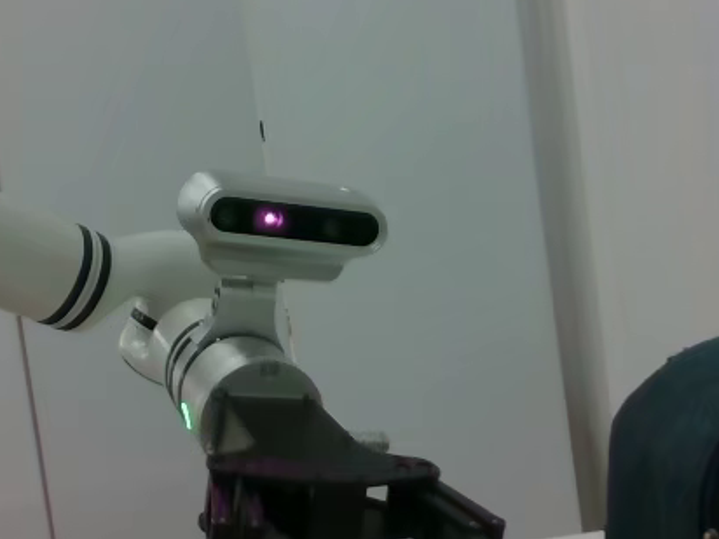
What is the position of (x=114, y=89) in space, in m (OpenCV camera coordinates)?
(-0.356, -0.261, 1.522)

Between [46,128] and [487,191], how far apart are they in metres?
0.644

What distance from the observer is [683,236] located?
111.5 cm

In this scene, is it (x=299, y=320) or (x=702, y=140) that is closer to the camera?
(x=702, y=140)

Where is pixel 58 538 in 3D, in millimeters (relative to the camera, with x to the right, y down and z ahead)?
(-454, 405, 1585)

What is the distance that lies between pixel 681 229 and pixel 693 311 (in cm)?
8.6

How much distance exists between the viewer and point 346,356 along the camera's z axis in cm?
153.6

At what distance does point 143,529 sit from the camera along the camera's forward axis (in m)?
1.590

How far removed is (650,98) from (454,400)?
558mm

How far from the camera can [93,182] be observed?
1.532 metres

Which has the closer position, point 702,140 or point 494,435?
point 702,140

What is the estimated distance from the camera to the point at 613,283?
134.8cm

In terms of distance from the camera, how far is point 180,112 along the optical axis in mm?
1521

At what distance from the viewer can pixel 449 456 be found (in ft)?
5.054

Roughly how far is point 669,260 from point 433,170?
423 millimetres

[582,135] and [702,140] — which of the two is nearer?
[702,140]

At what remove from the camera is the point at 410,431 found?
1.540m

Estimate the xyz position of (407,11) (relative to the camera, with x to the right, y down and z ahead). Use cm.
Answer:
(6.6, -35.9, 147.4)

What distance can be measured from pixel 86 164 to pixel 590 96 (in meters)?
0.717

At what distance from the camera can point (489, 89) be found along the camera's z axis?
147.4cm

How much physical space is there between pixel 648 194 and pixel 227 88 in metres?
0.628
